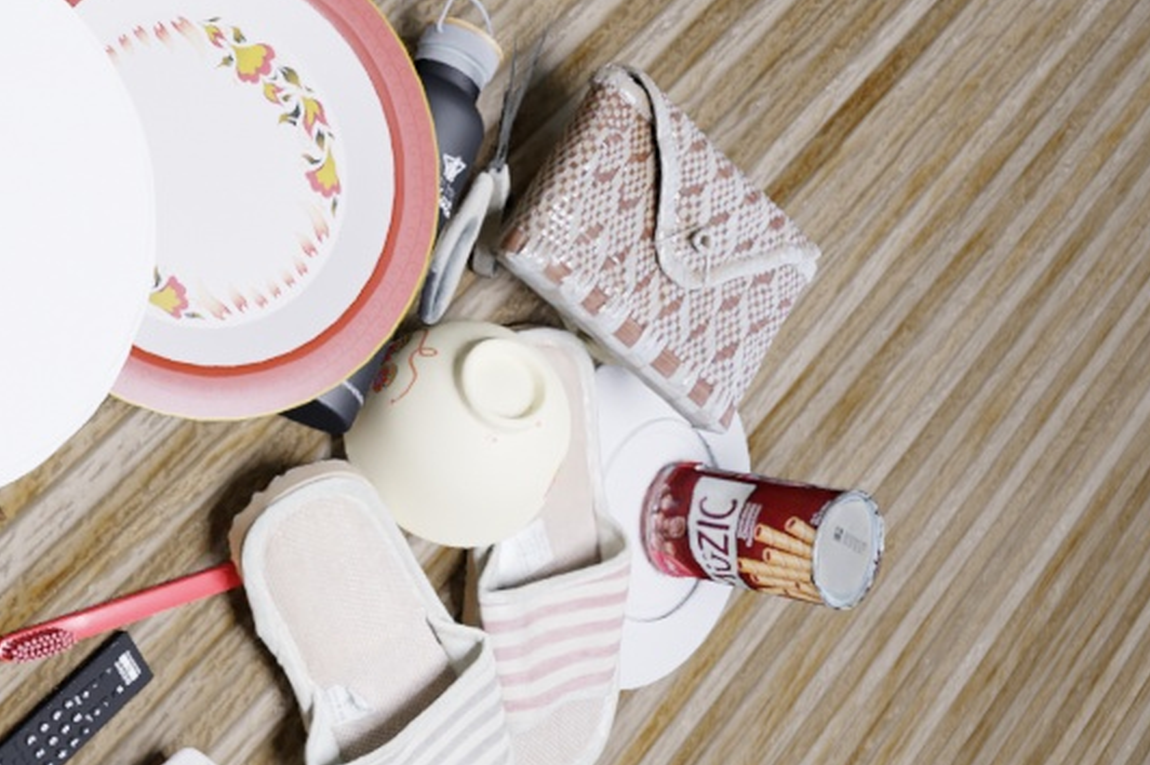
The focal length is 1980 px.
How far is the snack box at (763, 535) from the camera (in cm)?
115.1
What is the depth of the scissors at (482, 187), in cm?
100.1
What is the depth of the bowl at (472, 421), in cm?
99.2
